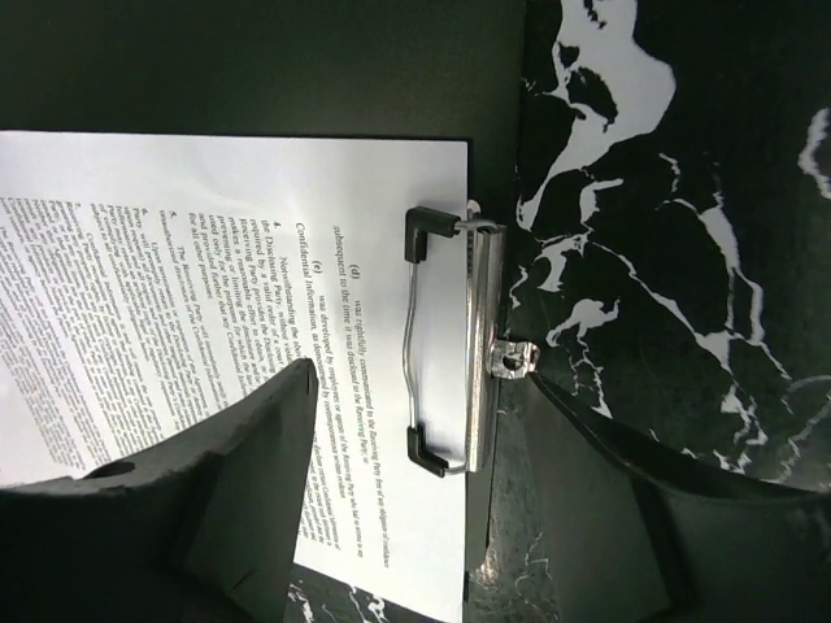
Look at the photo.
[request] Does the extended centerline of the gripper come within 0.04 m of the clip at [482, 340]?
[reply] yes
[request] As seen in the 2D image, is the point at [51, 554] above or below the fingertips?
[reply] below
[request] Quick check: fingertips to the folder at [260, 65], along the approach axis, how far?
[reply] 0.064 m
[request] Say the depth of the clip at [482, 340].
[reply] 0.158 m
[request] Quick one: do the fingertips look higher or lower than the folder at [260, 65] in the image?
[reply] lower
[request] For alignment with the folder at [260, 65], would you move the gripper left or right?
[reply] left
